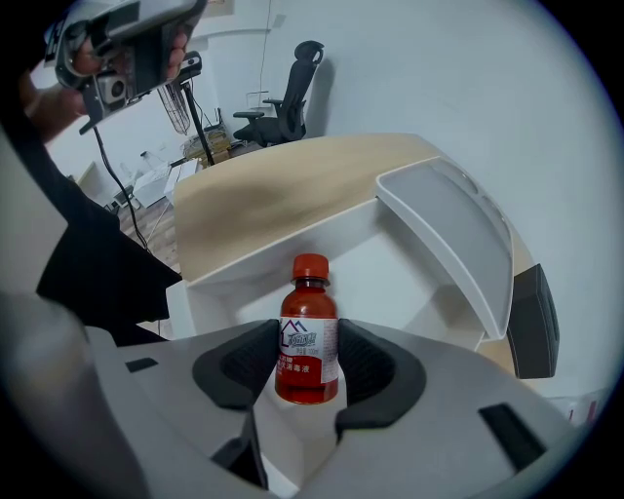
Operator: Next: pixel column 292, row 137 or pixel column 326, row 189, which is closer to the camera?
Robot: pixel column 326, row 189
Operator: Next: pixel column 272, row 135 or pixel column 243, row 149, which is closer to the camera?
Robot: pixel column 272, row 135
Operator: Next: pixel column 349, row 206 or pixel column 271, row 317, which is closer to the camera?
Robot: pixel column 271, row 317
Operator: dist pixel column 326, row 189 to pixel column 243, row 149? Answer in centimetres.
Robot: 199.8 cm
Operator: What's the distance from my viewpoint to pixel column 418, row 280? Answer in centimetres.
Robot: 15.4 cm
